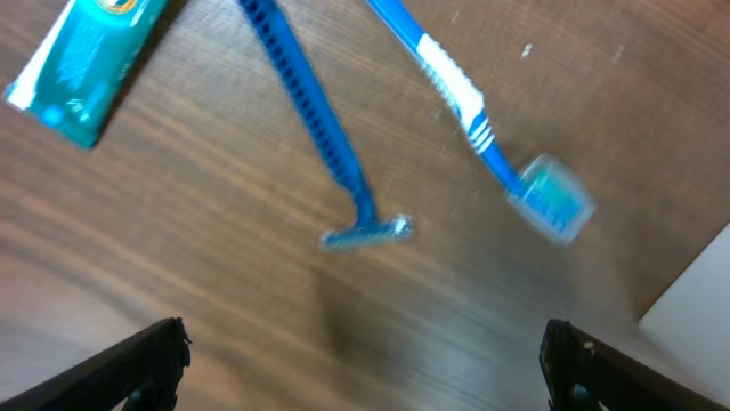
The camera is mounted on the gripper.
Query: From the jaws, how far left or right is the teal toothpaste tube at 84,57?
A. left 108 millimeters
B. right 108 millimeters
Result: A
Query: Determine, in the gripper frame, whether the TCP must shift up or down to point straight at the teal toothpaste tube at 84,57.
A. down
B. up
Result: B
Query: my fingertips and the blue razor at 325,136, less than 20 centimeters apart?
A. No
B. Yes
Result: B
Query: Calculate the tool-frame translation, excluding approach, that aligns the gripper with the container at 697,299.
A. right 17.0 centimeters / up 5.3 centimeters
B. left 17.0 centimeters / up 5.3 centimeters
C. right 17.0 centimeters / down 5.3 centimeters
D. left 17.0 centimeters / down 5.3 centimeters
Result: C
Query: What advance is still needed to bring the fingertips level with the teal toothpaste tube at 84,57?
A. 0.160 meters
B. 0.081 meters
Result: B
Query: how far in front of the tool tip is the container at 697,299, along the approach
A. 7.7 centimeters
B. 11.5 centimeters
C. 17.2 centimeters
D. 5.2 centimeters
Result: A
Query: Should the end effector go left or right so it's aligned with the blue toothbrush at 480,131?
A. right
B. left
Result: A
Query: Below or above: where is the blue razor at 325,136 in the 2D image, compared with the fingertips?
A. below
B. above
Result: B
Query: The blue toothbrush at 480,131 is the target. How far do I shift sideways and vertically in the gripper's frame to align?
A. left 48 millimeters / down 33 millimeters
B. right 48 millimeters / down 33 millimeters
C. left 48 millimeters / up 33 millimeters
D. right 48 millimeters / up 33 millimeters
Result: D
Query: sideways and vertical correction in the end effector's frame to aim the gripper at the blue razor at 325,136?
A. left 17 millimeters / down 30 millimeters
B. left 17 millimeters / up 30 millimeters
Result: B
